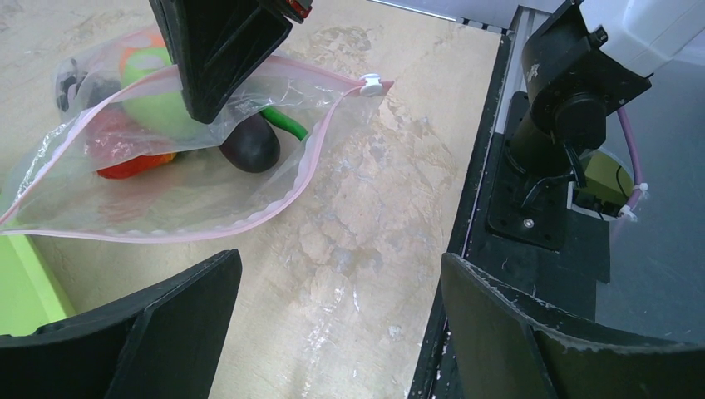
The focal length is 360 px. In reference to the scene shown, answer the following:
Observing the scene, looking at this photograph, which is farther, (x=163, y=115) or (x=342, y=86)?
(x=342, y=86)

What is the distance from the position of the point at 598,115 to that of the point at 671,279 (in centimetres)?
17.8

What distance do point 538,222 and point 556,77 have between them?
5.43 inches

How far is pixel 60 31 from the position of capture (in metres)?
0.474

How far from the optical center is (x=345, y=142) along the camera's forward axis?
0.392 meters

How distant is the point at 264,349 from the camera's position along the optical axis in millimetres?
279

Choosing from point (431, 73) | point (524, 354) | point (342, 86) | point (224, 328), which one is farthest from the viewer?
point (431, 73)

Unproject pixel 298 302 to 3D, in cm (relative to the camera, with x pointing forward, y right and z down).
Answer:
(29.9, -4.9, 8.5)

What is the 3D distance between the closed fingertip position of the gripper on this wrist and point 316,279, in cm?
17.0

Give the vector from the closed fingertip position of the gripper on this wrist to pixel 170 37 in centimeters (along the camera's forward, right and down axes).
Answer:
(3.6, -9.0, -10.9)

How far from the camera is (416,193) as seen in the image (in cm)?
36.2

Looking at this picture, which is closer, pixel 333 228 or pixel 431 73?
pixel 333 228

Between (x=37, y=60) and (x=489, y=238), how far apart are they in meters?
0.572

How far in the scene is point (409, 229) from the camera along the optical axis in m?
0.341

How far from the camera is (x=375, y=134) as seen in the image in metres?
0.400

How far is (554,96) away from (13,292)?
1.499 feet

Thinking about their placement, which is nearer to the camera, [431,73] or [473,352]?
[473,352]

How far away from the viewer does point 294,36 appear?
487 mm

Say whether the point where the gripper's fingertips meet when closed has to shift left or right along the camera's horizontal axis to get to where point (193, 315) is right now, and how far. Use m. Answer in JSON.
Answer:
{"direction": "left", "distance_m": 0.040}

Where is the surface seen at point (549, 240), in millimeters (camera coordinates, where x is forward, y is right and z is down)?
(327, 177, 36)

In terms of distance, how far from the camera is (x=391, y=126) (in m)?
0.407

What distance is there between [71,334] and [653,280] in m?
0.406

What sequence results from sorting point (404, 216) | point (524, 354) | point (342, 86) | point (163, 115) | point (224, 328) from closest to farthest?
point (524, 354), point (224, 328), point (163, 115), point (342, 86), point (404, 216)

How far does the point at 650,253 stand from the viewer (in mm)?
329

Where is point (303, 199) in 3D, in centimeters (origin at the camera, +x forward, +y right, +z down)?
(35.2, -5.3, -0.1)

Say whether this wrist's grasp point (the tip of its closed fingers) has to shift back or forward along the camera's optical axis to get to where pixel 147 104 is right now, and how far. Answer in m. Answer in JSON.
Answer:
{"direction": "forward", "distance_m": 0.052}

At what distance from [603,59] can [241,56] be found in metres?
0.236
